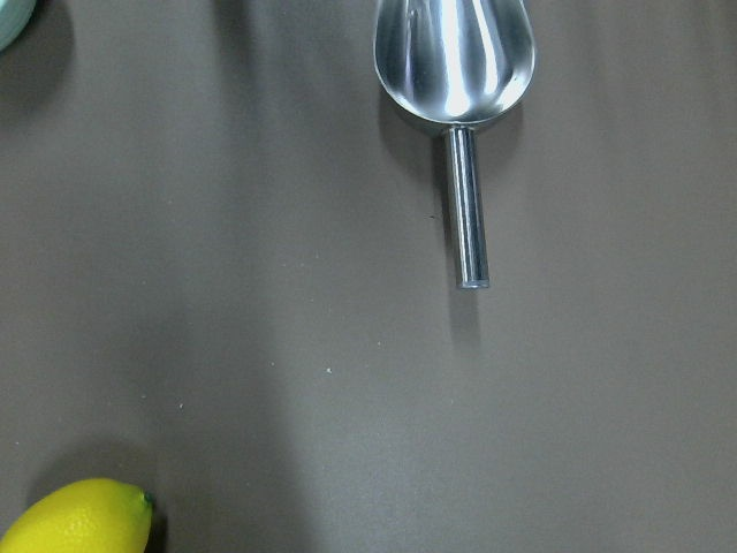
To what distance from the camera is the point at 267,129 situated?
347mm

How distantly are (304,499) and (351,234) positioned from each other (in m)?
0.175

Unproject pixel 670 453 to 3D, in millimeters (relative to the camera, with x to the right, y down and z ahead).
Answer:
(201, 119, 354)

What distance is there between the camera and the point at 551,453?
351 mm

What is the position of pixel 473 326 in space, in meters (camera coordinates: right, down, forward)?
(0.068, 0.034, 0.351)

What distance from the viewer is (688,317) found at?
356 mm

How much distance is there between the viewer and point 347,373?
34.7 cm

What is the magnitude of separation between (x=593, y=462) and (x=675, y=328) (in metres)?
0.104

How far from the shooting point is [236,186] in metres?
0.346

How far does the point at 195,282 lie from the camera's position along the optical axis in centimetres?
34.4

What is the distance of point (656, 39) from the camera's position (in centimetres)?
35.8

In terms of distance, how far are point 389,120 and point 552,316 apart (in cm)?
16.8

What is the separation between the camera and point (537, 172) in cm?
35.3

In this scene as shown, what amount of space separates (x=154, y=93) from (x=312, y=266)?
0.152 m

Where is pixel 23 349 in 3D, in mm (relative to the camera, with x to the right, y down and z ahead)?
(-222, 48, 340)

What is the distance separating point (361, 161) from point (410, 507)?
8.98 inches

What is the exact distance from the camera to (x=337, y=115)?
1.146 ft

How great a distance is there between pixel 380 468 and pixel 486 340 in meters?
0.108
